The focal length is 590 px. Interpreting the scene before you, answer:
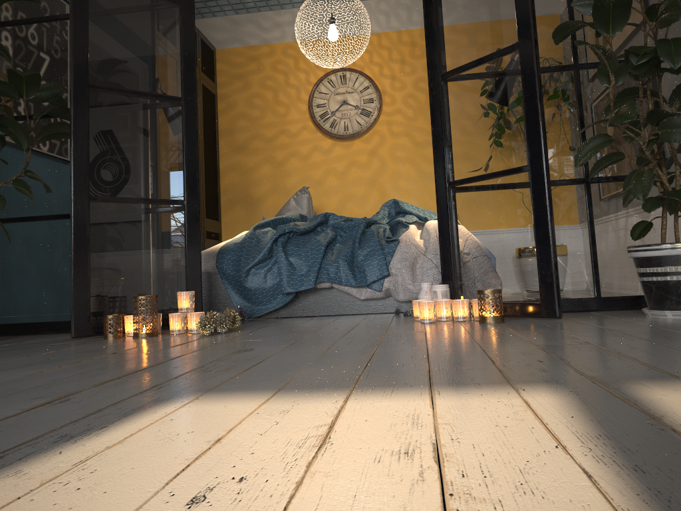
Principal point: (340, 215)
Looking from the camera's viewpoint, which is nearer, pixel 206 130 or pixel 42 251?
pixel 42 251

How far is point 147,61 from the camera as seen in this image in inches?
121

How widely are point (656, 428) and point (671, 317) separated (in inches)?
69.3

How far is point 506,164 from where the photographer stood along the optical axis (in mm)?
2671

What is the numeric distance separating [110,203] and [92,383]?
161cm

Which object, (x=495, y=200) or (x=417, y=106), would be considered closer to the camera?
(x=495, y=200)

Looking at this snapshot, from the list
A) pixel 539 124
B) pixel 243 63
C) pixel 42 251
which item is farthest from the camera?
pixel 243 63

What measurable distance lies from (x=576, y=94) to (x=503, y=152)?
0.60m

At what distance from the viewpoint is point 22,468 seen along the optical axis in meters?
0.77

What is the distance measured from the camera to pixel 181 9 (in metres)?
3.21

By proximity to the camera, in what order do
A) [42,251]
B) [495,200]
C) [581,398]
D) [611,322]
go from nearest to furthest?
[581,398] → [611,322] → [495,200] → [42,251]

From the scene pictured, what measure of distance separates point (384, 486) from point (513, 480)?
0.14 metres

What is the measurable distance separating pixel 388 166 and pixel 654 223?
10.2 ft

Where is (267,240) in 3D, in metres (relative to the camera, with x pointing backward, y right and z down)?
(-3.64, -0.45, 0.16)

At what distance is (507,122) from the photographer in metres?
2.67

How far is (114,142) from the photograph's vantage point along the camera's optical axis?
2.91 meters

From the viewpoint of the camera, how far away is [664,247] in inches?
91.2

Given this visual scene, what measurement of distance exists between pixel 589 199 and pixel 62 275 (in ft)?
9.16

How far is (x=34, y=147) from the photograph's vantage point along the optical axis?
3.31 meters

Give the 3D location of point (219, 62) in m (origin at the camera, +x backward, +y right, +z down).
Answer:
(-6.06, -1.25, -1.58)

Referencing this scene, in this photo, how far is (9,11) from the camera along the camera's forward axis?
3.42 m

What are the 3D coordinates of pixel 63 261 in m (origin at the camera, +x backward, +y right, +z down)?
(-3.22, -1.52, 0.25)

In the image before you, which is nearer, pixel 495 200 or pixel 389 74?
pixel 495 200
